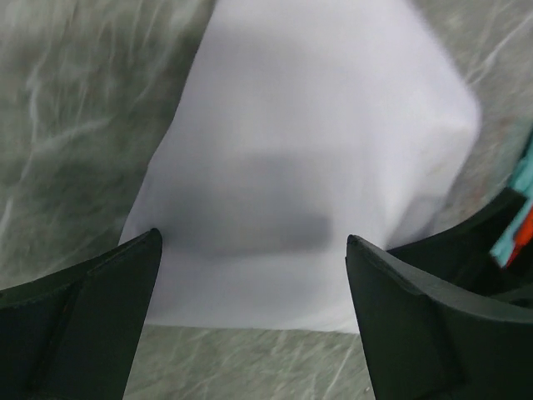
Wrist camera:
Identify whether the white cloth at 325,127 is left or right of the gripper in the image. right
